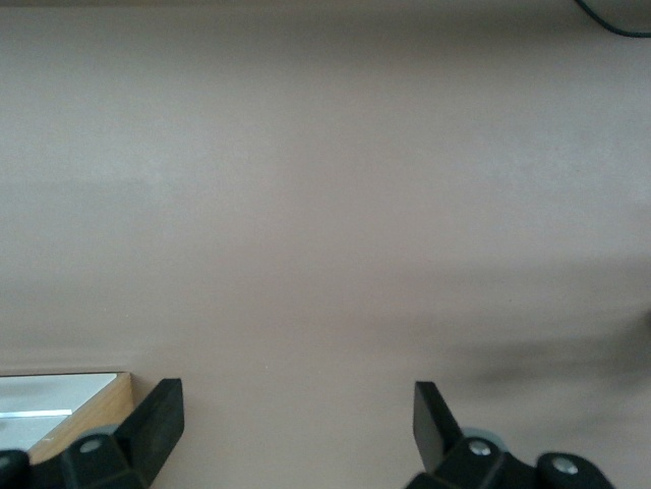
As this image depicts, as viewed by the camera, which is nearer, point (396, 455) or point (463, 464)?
point (463, 464)

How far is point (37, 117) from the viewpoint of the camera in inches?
20.64

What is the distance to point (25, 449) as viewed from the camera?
0.392 meters

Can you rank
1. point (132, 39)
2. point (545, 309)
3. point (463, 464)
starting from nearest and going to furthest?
point (463, 464)
point (132, 39)
point (545, 309)

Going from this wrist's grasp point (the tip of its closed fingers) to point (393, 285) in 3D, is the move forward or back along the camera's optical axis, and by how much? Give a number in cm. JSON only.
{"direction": "forward", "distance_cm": 38.8}

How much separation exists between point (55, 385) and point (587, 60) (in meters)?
0.835

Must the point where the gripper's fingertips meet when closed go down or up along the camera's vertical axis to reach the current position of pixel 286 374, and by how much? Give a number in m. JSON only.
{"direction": "down", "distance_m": 0.124}

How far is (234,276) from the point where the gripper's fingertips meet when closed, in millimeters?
403

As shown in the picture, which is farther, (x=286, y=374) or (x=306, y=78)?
(x=286, y=374)

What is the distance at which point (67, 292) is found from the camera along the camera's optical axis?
54.8 cm

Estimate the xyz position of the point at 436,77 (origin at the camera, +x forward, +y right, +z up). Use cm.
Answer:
(52.3, 14.5, 22.5)

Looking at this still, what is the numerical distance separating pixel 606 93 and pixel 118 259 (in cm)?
70.5

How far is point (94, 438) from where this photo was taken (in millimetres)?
113

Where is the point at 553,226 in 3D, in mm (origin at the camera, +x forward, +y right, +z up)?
(545, 315, 27)

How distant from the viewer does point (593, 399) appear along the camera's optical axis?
57.3 cm

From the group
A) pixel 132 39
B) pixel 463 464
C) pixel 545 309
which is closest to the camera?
pixel 463 464

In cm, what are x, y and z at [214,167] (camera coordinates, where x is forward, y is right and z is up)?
(53.2, -15.4, 10.6)

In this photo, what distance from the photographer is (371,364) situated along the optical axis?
56.4 centimetres

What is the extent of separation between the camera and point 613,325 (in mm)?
561

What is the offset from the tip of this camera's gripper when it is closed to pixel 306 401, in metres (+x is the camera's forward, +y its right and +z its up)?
(0.405, -0.020, -0.166)

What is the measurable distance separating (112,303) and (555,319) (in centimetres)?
63.0

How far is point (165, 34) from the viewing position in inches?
20.25

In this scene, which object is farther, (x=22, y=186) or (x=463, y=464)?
(x=22, y=186)

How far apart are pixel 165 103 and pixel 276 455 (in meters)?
0.523

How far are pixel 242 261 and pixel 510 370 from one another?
414 millimetres

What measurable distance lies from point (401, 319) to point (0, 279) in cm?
56.5

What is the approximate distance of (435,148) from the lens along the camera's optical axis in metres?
0.533
